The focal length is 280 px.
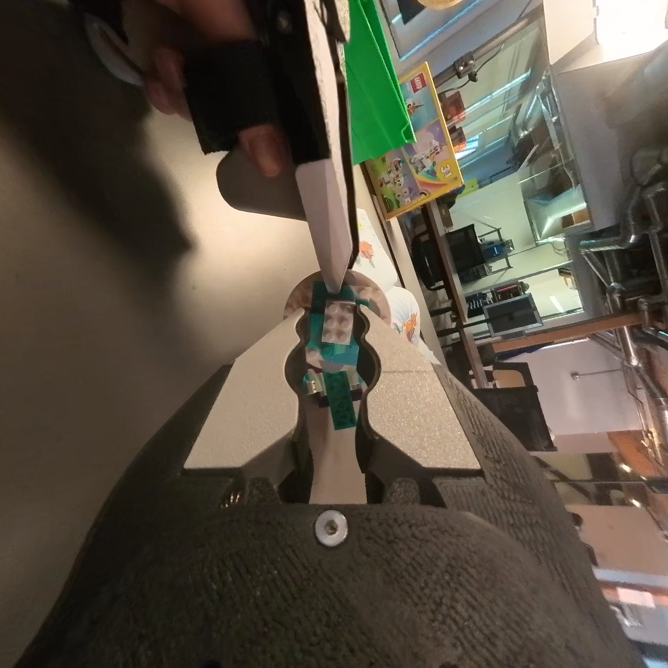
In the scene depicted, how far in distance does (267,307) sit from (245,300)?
19mm

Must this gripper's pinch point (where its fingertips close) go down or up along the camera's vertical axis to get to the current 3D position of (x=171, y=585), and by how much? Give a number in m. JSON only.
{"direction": "down", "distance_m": 0.053}

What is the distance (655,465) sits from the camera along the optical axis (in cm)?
496.4

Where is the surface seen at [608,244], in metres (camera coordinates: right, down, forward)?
(3.897, -1.268, 3.981)

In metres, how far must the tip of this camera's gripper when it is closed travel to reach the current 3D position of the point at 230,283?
0.063

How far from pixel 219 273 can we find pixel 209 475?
0.396ft

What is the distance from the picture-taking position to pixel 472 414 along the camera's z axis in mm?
77

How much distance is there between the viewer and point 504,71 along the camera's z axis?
4.547 metres

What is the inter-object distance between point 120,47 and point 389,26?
4.971m

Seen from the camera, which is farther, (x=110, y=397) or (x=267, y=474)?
(x=110, y=397)

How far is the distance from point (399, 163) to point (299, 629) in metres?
0.589

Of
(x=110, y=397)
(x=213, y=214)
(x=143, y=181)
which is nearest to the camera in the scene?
(x=110, y=397)

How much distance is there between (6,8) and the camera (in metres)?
0.105

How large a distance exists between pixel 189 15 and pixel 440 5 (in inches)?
18.00

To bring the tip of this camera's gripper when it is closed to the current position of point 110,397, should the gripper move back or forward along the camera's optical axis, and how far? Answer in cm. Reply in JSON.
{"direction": "back", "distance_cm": 5.3}

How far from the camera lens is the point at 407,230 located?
15.722 feet

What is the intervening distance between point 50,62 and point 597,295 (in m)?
6.563

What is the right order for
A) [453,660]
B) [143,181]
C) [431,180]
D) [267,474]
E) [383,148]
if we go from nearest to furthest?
1. [453,660]
2. [267,474]
3. [143,181]
4. [383,148]
5. [431,180]

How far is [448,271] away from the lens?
85.83 inches

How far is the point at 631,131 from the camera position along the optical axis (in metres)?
3.378

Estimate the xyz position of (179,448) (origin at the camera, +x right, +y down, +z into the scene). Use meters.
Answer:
(-0.038, 0.028, 0.068)

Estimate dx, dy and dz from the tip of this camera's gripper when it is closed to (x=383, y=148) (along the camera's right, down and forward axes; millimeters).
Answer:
(59, -204, 174)

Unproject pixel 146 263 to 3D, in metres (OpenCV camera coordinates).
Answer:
(-0.083, -0.031, 0.124)

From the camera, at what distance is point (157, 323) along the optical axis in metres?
0.121

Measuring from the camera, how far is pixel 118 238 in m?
0.117

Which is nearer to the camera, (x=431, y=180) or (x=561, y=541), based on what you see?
(x=561, y=541)

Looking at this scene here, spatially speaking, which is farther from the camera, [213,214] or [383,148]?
[383,148]
